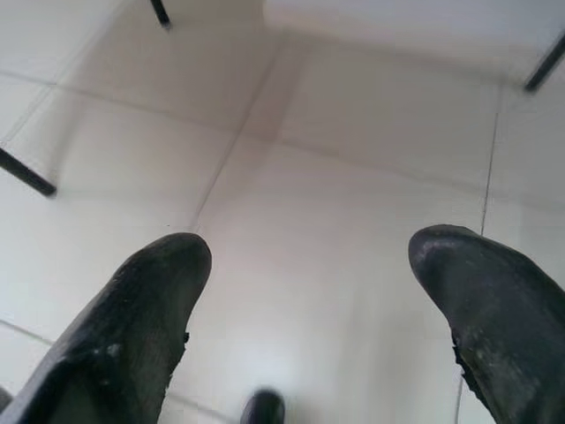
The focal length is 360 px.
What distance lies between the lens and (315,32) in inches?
40.26

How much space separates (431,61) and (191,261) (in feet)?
3.44

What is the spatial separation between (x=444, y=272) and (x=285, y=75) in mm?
941

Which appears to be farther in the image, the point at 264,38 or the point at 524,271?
the point at 264,38

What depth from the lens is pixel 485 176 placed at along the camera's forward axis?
0.81 m

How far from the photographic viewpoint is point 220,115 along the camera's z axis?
0.91m

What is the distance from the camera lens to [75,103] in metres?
0.95

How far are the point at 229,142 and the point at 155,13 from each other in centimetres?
56.2

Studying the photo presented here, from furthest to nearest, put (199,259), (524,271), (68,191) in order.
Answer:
1. (68,191)
2. (199,259)
3. (524,271)

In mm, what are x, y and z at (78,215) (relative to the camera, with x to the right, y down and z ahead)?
(-467, 19, 806)

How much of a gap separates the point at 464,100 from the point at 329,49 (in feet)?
1.26

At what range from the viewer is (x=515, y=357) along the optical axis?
6.3 centimetres

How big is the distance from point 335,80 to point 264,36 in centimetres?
26.7

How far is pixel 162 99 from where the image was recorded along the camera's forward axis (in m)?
0.93

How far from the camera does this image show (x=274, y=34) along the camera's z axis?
1.03 meters

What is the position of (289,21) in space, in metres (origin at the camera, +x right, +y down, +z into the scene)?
(0.019, -0.538, 1.028)

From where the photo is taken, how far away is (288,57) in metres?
0.98

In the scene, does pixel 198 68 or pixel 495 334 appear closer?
pixel 495 334

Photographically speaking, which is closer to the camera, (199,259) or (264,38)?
(199,259)

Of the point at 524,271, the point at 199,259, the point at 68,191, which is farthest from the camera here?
the point at 68,191

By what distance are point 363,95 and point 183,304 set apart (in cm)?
91.7

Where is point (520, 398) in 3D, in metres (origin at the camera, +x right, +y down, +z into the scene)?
(0.042, 0.034, 0.063)

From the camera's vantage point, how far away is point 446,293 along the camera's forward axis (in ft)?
0.28
